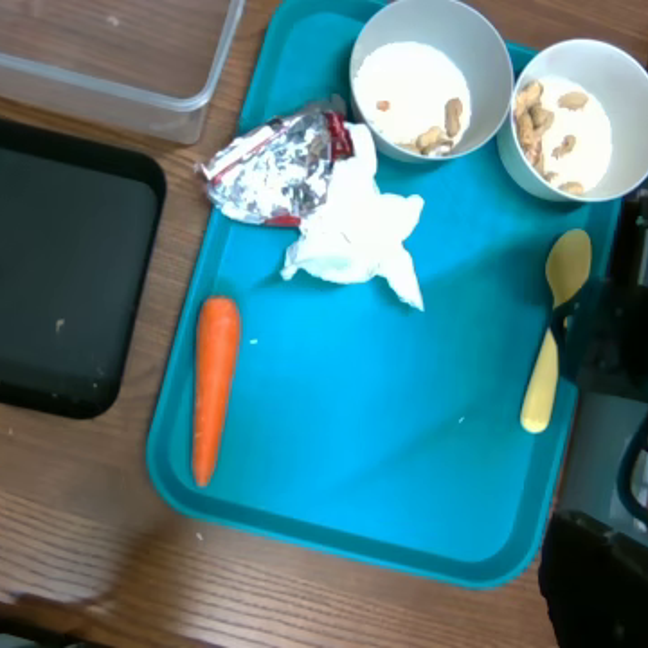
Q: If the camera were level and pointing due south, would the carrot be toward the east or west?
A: east
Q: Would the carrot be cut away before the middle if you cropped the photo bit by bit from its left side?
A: yes
